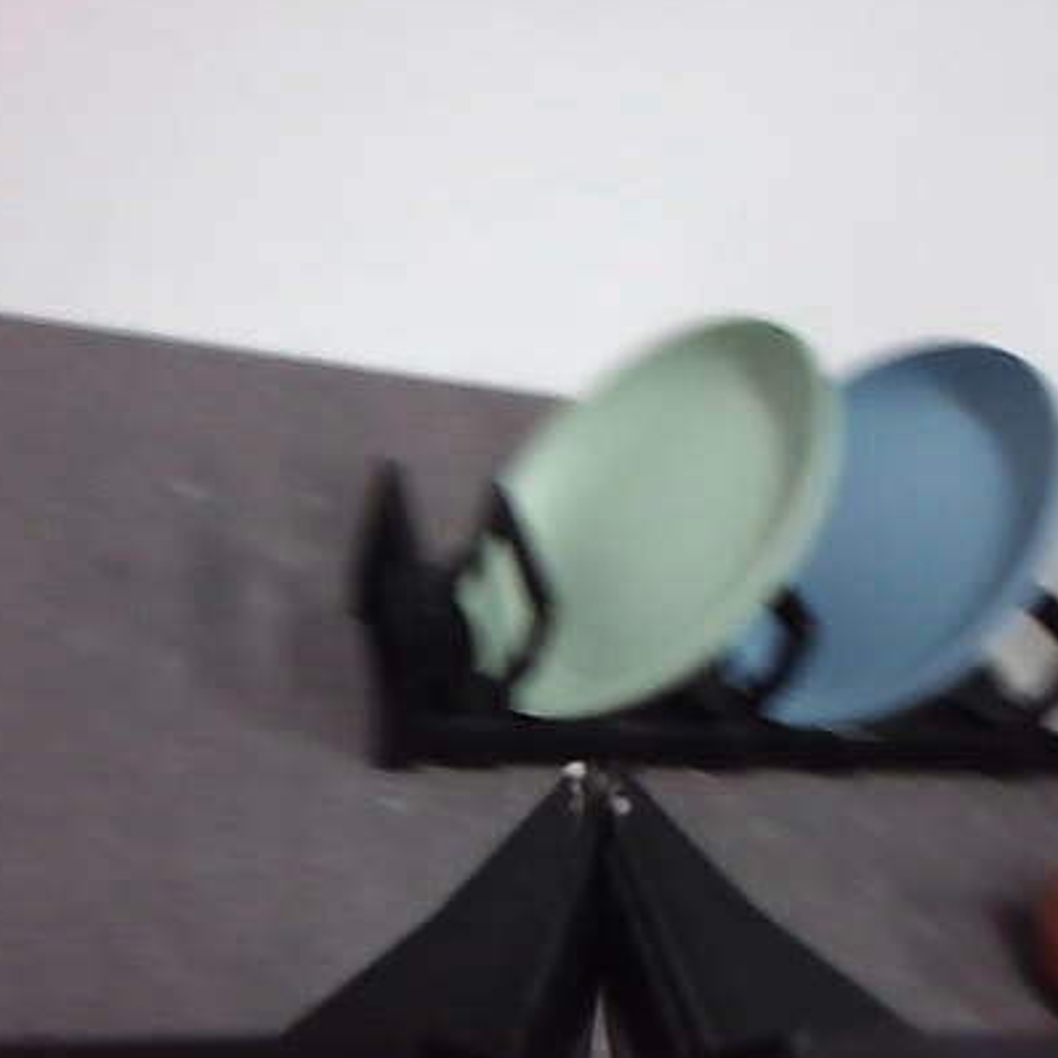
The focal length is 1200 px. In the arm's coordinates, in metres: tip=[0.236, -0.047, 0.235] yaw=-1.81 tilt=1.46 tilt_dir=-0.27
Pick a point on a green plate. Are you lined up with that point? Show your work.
Green plate: at (668, 495)
Spot straight below the gripper: below the image
Gap right in the image ≈ 0.065 m
Gap up in the image ≈ 0.387 m
Image right, in the arm's axes = (cos(yaw), sin(yaw)) = (cos(-1.81), sin(-1.81)) = (-0.237, -0.972)
Image up, in the arm's axes = (-sin(yaw), cos(yaw)) = (0.972, -0.237)
Move = gap right × image right + gap up × image up = 0.065 × (-0.237, -0.972) + 0.387 × (0.972, -0.237) = (0.361, -0.155) m
Goal = tip + move = (0.236, -0.047) + (0.361, -0.155) = (0.597, -0.202) m
Distance to move = √(0.361² + (-0.155)²) = 0.393 m
Lined up (within 0.02 m)? 0.393 ≥ 0.02, so no
